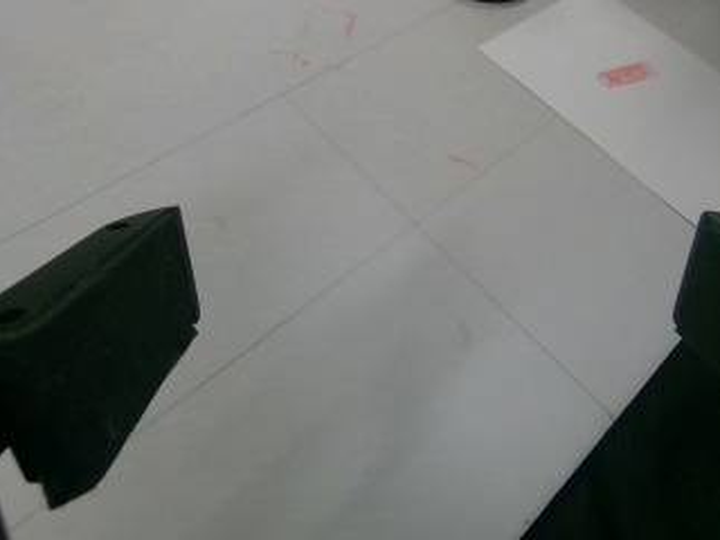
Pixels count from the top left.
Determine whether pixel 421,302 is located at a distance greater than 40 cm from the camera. no
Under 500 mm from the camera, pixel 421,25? yes
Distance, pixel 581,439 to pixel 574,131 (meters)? 0.147 m
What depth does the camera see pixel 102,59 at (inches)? 9.4 in
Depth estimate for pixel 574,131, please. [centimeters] 23.2 cm
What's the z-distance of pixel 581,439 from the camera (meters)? 0.168 m
